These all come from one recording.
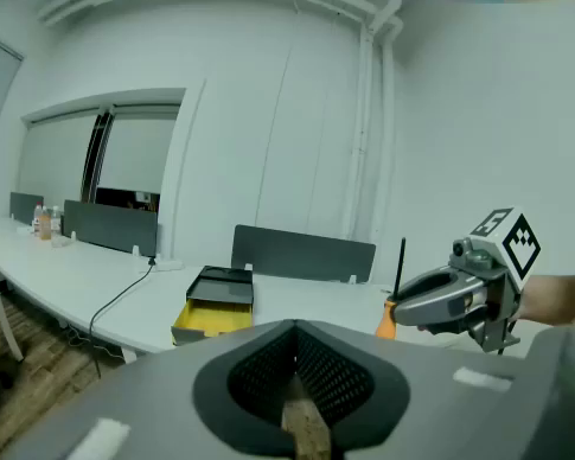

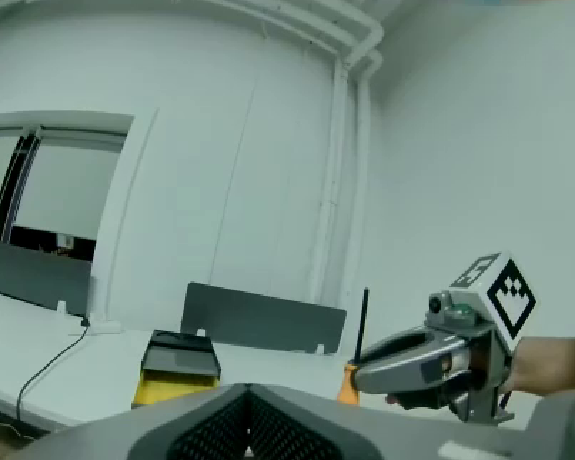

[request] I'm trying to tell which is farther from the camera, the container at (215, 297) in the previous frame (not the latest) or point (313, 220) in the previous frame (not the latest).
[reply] point (313, 220) in the previous frame (not the latest)
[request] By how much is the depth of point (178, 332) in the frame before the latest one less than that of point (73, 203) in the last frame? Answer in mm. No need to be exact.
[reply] 525
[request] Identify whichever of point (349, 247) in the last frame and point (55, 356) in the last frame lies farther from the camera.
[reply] point (349, 247) in the last frame
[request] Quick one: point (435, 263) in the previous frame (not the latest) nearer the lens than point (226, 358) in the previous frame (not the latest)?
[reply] no
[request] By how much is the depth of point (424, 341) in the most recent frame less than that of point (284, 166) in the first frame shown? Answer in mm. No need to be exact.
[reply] 809
